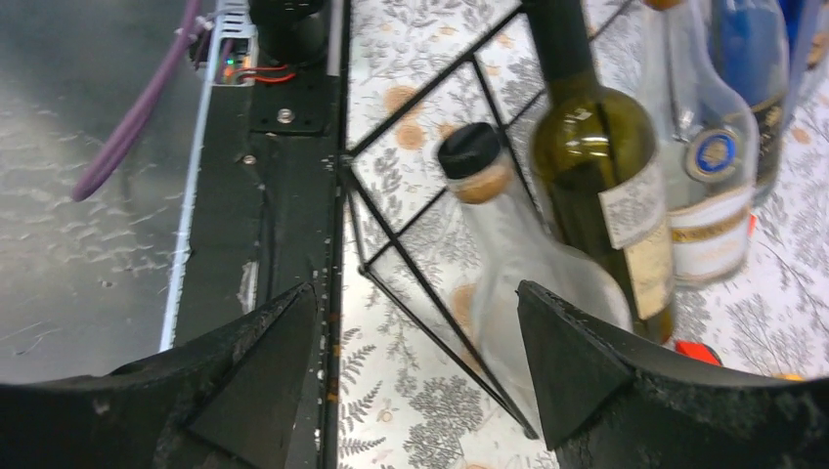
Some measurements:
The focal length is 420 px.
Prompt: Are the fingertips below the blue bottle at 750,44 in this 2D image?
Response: yes

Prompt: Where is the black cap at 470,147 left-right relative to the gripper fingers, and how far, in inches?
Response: right by 0.9 in

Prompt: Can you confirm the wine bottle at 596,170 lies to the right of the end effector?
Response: yes

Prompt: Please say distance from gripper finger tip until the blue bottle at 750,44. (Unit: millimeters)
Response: 329 mm

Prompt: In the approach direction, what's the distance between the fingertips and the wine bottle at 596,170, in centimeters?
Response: 9.5 cm

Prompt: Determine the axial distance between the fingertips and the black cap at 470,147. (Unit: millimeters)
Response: 59 mm

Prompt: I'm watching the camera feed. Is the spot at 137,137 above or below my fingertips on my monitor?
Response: above

